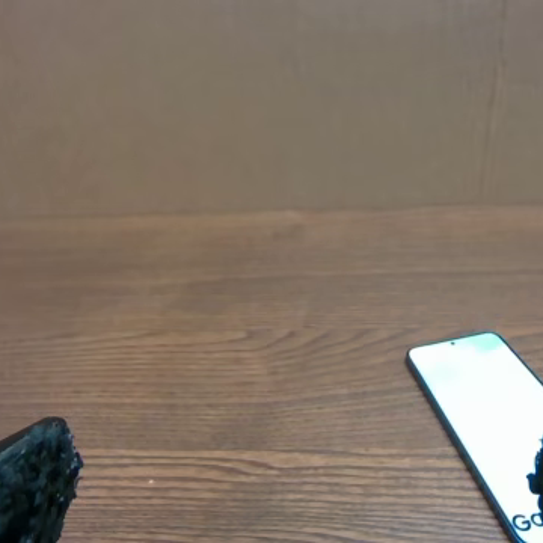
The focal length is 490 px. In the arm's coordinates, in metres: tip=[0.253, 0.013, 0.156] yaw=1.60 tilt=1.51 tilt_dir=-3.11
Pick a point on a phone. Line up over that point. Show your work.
Phone: pixel (493, 404)
Spot straight below the gripper: below the picture
Gap right in the picture: about 0.107 m
Gap up in the picture: about 0.161 m
Picture right, in the arm's axes = (cos(yaw), sin(yaw)) = (cos(1.60), sin(1.60)) = (-0.029, 1.000)
Picture up, in the arm's axes = (-sin(yaw), cos(yaw)) = (-1.000, -0.029)
Move = gap right * picture right + gap up * picture up = 0.107 * (-0.029, 1.000) + 0.161 * (-1.000, -0.029) = (-0.164, 0.102) m
Target = tip + move = (0.253, 0.013) + (-0.164, 0.102) = (0.089, 0.115) m
Distance to move = sqrt((-0.164)^2 + 0.102^2) = 0.193 m
Lined up to begin with (within 0.02 m)? 0.193 >= 0.02, so no
